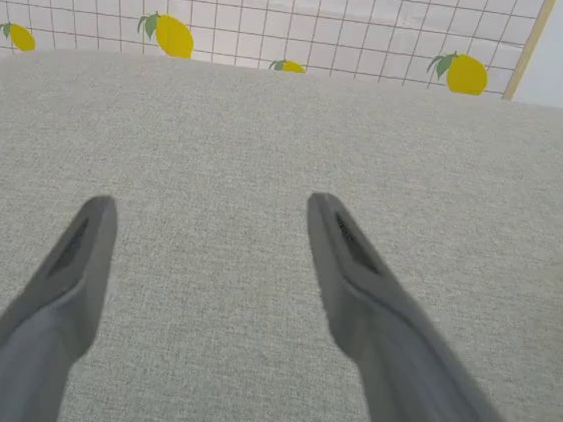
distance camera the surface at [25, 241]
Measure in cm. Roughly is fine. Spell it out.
Twenty-five centimetres
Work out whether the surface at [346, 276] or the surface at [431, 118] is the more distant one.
The surface at [431, 118]
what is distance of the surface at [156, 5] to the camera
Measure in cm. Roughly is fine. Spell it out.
Ninety-one centimetres
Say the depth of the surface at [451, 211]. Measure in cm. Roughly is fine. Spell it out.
Thirty-two centimetres
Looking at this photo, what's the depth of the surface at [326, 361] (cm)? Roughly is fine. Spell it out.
Twenty-three centimetres
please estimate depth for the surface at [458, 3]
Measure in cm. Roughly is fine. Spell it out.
Ninety-two centimetres
